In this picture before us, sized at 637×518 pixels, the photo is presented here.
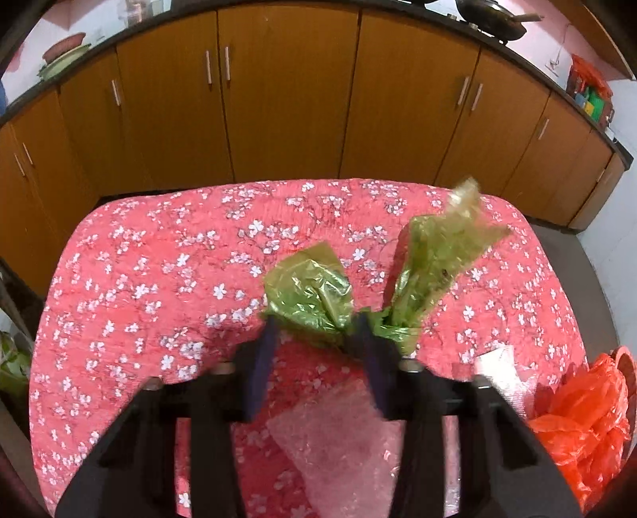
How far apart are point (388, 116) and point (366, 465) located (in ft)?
2.635

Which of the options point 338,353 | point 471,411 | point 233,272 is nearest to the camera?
point 471,411

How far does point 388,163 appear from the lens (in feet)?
2.599

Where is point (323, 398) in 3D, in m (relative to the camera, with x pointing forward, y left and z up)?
(0.119, -0.003, -0.076)

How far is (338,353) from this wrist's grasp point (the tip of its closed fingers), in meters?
0.023

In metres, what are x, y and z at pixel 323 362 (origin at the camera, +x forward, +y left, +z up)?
(0.132, -0.003, -0.058)

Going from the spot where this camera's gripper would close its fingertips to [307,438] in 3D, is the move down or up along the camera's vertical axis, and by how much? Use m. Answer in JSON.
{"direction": "down", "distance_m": 0.059}

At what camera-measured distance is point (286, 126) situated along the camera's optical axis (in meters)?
0.681

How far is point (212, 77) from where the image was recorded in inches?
20.32

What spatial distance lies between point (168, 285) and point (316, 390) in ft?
0.397

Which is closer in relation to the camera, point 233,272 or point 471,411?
point 471,411

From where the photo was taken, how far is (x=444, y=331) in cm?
14.5

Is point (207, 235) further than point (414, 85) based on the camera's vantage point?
No

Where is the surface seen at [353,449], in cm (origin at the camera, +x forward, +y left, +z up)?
(10.2, -1.9, -10.1)

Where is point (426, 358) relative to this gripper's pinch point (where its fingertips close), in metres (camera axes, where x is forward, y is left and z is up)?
(0.003, -0.067, -0.027)

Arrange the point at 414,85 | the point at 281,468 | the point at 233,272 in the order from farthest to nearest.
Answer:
the point at 414,85 > the point at 233,272 > the point at 281,468

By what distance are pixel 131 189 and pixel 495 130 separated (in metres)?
1.478

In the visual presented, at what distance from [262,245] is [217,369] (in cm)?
11.2

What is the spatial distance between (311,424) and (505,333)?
155mm

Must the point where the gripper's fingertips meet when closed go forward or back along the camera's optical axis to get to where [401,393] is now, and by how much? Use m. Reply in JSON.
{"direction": "back", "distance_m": 0.063}

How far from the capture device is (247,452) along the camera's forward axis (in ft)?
0.318

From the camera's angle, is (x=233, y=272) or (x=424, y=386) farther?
(x=233, y=272)

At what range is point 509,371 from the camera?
12.4cm

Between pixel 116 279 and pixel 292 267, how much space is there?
151mm

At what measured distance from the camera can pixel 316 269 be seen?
0.119m

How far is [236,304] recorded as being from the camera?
0.148m

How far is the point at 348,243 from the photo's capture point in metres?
0.181
